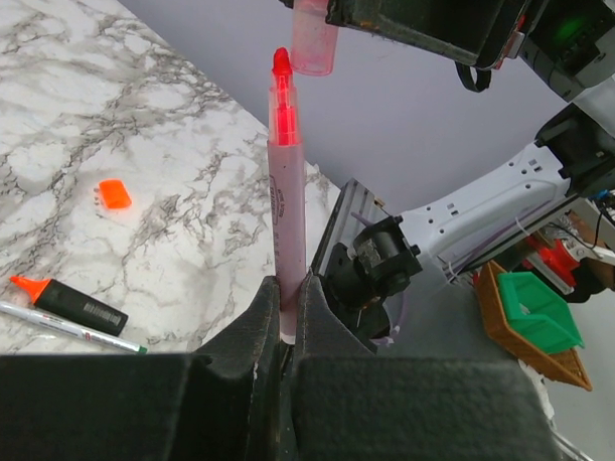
(1) Verify: pixel [358, 294] has smaller depth from the camera than pixel [550, 365]. Return a boolean.
Solution: true
(2) Is the gap between the camera and pixel [467, 152] smaller than 40 centimetres? Return a boolean.
Solution: false
(3) Camera distance of pixel [53, 278], in centimetres?
Solution: 36.2 centimetres
(4) If I drew a straight line from pixel [53, 278] to pixel [550, 365], how long would it be, in centimetres?
Solution: 86.6 centimetres
(5) camera to pixel [539, 294] distance pls
Use centimetres.
Solution: 86.1 centimetres
(6) Of pixel [522, 256] and pixel [513, 50], which is a longer way from the camera?
Solution: pixel [522, 256]
